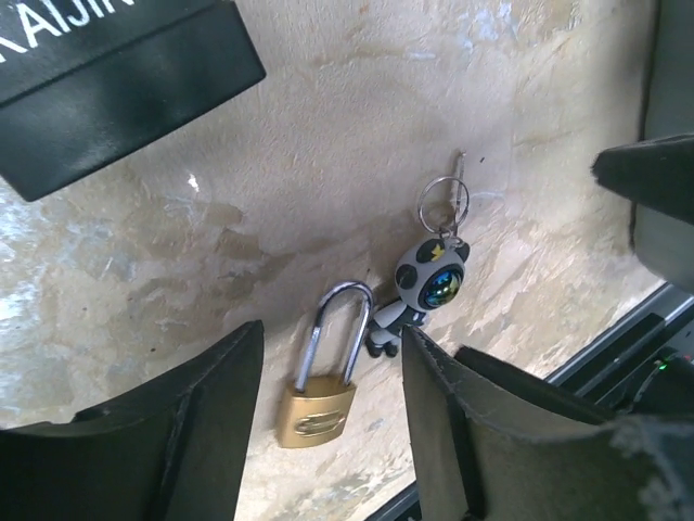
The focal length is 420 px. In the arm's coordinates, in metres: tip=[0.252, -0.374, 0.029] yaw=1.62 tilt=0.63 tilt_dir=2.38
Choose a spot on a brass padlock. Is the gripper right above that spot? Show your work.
Brass padlock: at (317, 402)
Where the gripper would land: (313, 313)
Error right in the image ~ -0.004 m
Error up in the image ~ -0.035 m
Image right, in the arm's axes = (cos(yaw), sin(yaw)) = (cos(1.62), sin(1.62)) = (-0.049, 0.999)
Image up, in the arm's axes = (-sin(yaw), cos(yaw)) = (-0.999, -0.049)
Move = error right * image right + error up * image up = -0.004 * (-0.049, 0.999) + (-0.035) * (-0.999, -0.049) = (0.035, -0.002) m
Goal = tip + move = (0.252, -0.374) + (0.035, -0.002) = (0.287, -0.376) m
Length of the move = sqrt(0.035**2 + (-0.002)**2) = 0.035 m
Lined up (within 0.02 m)? 0.035 >= 0.02, so no
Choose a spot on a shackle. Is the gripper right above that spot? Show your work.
Shackle: at (350, 284)
Where the gripper would land: (313, 313)
Error right in the image ~ 0.015 m
Error up in the image ~ 0.009 m
Image right, in the arm's axes = (cos(yaw), sin(yaw)) = (cos(1.62), sin(1.62)) = (-0.049, 0.999)
Image up, in the arm's axes = (-sin(yaw), cos(yaw)) = (-0.999, -0.049)
Move = error right * image right + error up * image up = 0.015 * (-0.049, 0.999) + 0.009 * (-0.999, -0.049) = (-0.010, 0.015) m
Goal = tip + move = (0.252, -0.374) + (-0.010, 0.015) = (0.242, -0.359) m
Length of the move = sqrt((-0.010)**2 + 0.015**2) = 0.018 m
Lined up (within 0.02 m)? 0.018 < 0.02, so yes
